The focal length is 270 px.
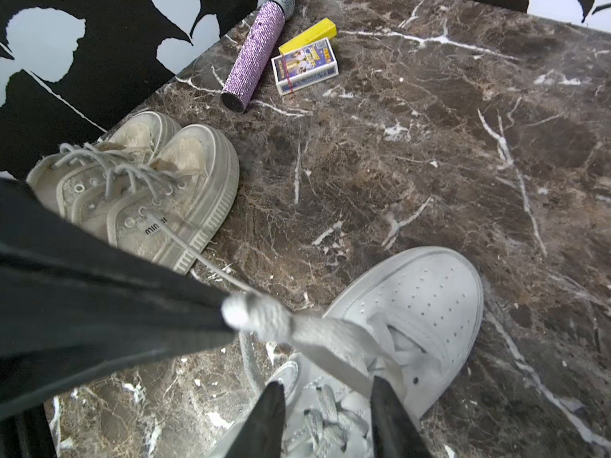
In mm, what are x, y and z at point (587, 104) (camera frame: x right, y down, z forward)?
(294, -121, 266)

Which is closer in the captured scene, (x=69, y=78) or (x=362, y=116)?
(x=362, y=116)

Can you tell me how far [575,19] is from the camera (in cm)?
32.5

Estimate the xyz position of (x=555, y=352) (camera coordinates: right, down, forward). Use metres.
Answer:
(0.189, 0.087, 0.188)

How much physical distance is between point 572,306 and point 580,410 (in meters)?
0.07

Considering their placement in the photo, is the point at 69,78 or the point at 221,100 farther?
the point at 69,78

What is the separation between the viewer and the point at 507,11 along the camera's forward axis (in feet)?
1.17

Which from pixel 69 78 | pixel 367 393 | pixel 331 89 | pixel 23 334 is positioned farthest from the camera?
pixel 69 78

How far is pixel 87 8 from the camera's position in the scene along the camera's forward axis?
0.44 meters

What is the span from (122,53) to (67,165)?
11.42 inches

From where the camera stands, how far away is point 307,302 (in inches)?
10.16

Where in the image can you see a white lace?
(258,316)

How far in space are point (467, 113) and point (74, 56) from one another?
581mm

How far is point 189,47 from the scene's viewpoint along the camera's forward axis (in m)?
0.55

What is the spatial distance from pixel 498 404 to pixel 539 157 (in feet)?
0.72

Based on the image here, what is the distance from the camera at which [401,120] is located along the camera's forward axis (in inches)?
12.73

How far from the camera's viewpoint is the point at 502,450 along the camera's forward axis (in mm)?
173

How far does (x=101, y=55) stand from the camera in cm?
47.5
